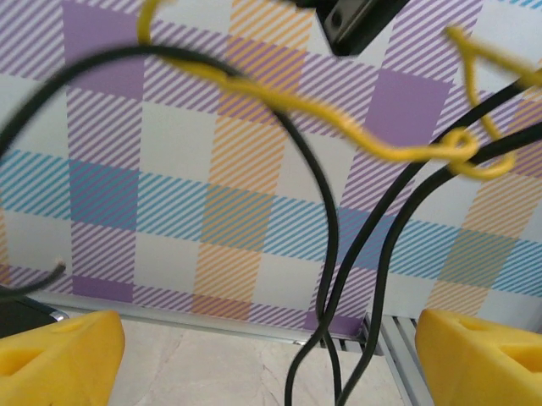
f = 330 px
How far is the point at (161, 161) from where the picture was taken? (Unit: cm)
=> 41.5 cm
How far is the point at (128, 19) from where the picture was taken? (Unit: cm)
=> 35.3 cm
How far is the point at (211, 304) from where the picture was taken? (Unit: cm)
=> 50.1 cm
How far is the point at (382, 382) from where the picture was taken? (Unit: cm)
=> 39.4 cm
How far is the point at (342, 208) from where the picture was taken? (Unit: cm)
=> 44.4 cm
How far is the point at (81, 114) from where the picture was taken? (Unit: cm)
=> 39.2 cm
